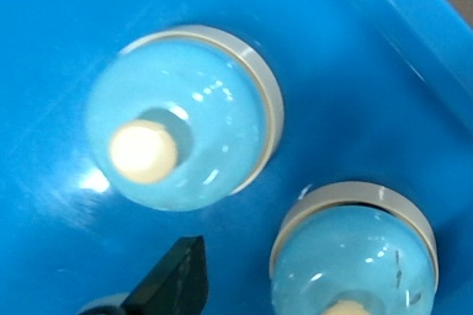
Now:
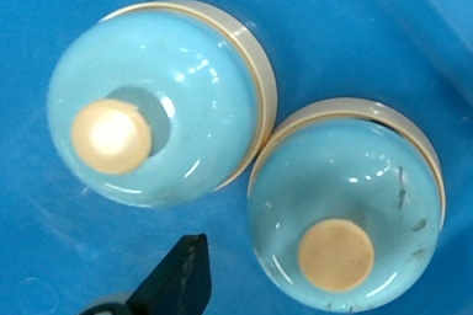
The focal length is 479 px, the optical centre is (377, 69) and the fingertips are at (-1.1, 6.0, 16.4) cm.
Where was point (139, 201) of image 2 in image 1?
[163, 205]
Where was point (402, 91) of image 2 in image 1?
[392, 100]
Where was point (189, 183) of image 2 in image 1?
[208, 190]
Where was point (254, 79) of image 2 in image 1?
[261, 93]
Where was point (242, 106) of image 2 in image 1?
[252, 121]
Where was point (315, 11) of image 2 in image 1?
[312, 29]
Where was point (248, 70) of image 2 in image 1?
[256, 87]
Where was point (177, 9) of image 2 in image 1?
[193, 36]
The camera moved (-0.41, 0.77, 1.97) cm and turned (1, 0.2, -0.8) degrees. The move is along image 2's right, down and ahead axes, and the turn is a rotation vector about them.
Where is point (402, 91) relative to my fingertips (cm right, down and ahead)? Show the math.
In image 1: (392, 100)
Lens distortion: small
Corrected for the turn = (392, 100) rotated by (-1, -0.2, 0.8) degrees = (390, 109)
Parallax in y = 109 − 91 = 18 px
Pixels from centre = 109 − 69 = 40 px
Depth = (focal length × move down − pixels from centre × move ahead) ÷ parallax = (479 × 0.77 − 40 × 1.97) ÷ 18 = (368.83 − 78.8) ÷ 18 = 290.03 ÷ 18 = 16.1 cm
Right of the camera = (x − centre x) × depth ÷ focal length = (402 − 377) × 16.1 ÷ 479 = 0.8 cm
Down from the camera = (y − centre y) × depth ÷ focal length = (91 − 69) × 16.1 ÷ 479 = 0.7 cm
Offset = (right, down, depth) − fingertips = (0.8, 0.7, 16.1) − (-1.1, 6.0, 16.4) = (1.9, -5.3, -0.3) cm
Between the fingers? no
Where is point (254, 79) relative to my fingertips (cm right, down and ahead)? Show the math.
In image 1: (261, 93)
Lens distortion: small
Corrected for the turn = (261, 93) rotated by (-1, -0.2, 0.8) degrees = (259, 100)
Parallax in y = 100 − 79 = 21 px
Pixels from centre = 100 − 69 = 31 px
Depth = (focal length × move down − pixels from centre × move ahead) ÷ parallax = (479 × 0.77 − 31 × 1.97) ÷ 21 = (368.83 − 61.07) ÷ 21 = 307.76 ÷ 21 = 14.7 cm
Right of the camera = (x − centre x) × depth ÷ focal length = (254 − 377) × 14.7 ÷ 479 = -3.8 cm
Down from the camera = (y − centre y) × depth ÷ focal length = (79 − 69) × 14.7 ÷ 479 = 0.3 cm
Offset = (right, down, depth) − fingertips = (-3.8, 0.3, 14.7) − (-1.1, 6.0, 16.4) = (-2.7, -5.7, -1.7) cm
Between the fingers? no
